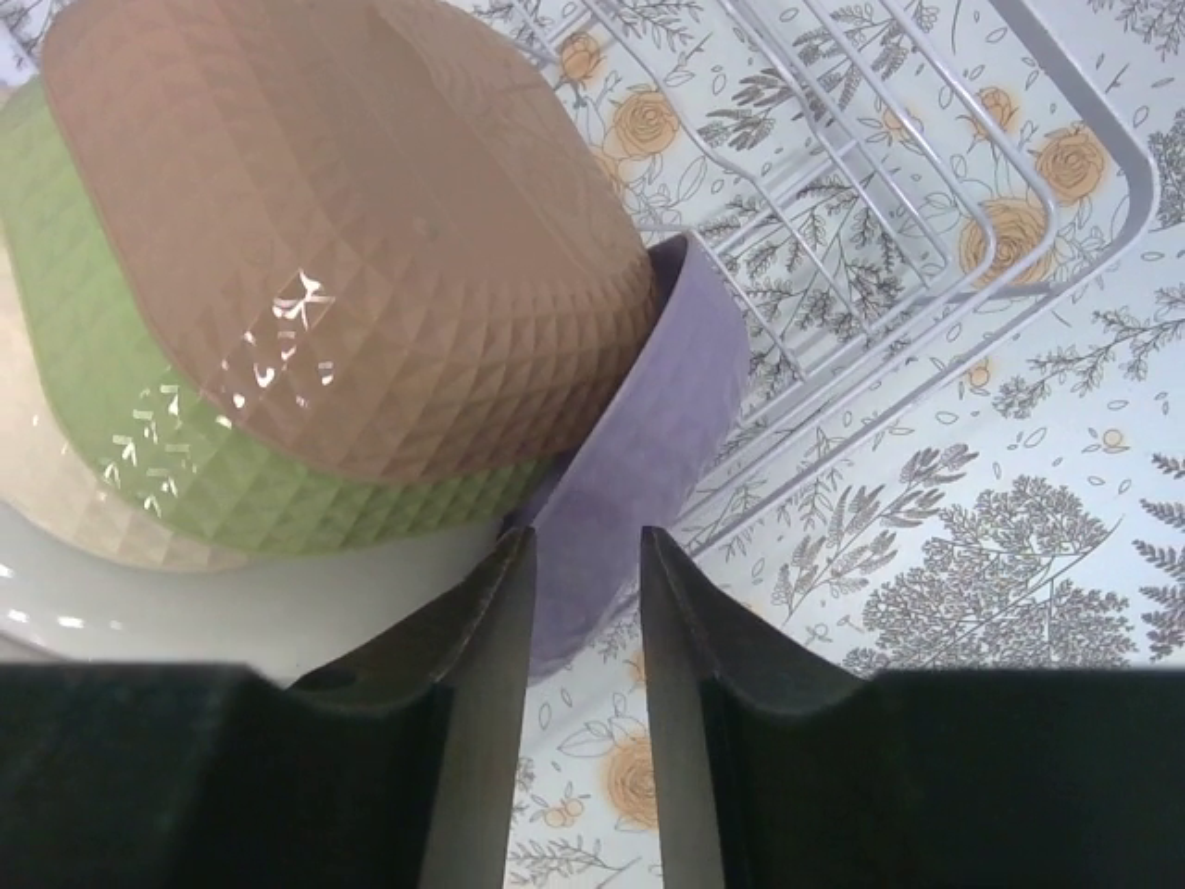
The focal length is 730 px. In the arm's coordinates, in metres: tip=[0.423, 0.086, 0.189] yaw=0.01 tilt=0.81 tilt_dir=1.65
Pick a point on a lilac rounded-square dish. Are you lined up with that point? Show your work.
Lilac rounded-square dish: pixel (632, 476)
Where the gripper would land, going straight down: (592, 533)
Offset right in the image: about 0.008 m
Offset up in the image: about 0.012 m
Image right, in the arm's axes = (cos(yaw), sin(yaw)) = (cos(0.01), sin(0.01)) = (1.000, 0.010)
Image up, in the arm's axes = (-sin(yaw), cos(yaw)) = (-0.010, 1.000)
Move = offset right * image right + offset up * image up = 0.008 * (1.000, 0.010) + 0.012 * (-0.010, 1.000) = (0.008, 0.012) m
New position = tip + move = (0.423, 0.086) + (0.008, 0.012) = (0.431, 0.098) m
Distance to move = sqrt(0.008^2 + 0.012^2) = 0.014 m
Lined up (within 0.02 m)? 0.014 < 0.02, so yes
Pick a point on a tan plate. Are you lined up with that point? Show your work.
Tan plate: pixel (373, 236)
Where the gripper would land, going straight down: (592, 533)
Offset right in the image: about -0.038 m
Offset up in the image: about 0.059 m
Image right, in the arm's axes = (cos(yaw), sin(yaw)) = (cos(0.01), sin(0.01)) = (1.000, 0.010)
Image up, in the arm's axes = (-sin(yaw), cos(yaw)) = (-0.010, 1.000)
Move = offset right * image right + offset up * image up = -0.038 * (1.000, 0.010) + 0.059 * (-0.010, 1.000) = (-0.039, 0.059) m
New position = tip + move = (0.423, 0.086) + (-0.039, 0.059) = (0.384, 0.145) m
Distance to move = sqrt((-0.039)^2 + 0.059^2) = 0.071 m
Lined up (within 0.02 m)? 0.071 >= 0.02, so no
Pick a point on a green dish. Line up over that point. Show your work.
Green dish: pixel (145, 430)
Where the gripper would land, going straight down: (592, 533)
Offset right in the image: about -0.085 m
Offset up in the image: about 0.024 m
Image right, in the arm's axes = (cos(yaw), sin(yaw)) = (cos(0.01), sin(0.01)) = (1.000, 0.010)
Image up, in the arm's axes = (-sin(yaw), cos(yaw)) = (-0.010, 1.000)
Move = offset right * image right + offset up * image up = -0.085 * (1.000, 0.010) + 0.024 * (-0.010, 1.000) = (-0.085, 0.023) m
New position = tip + move = (0.423, 0.086) + (-0.085, 0.023) = (0.338, 0.109) m
Distance to move = sqrt((-0.085)^2 + 0.023^2) = 0.088 m
Lined up before moving (within 0.02 m)? 0.088 >= 0.02, so no
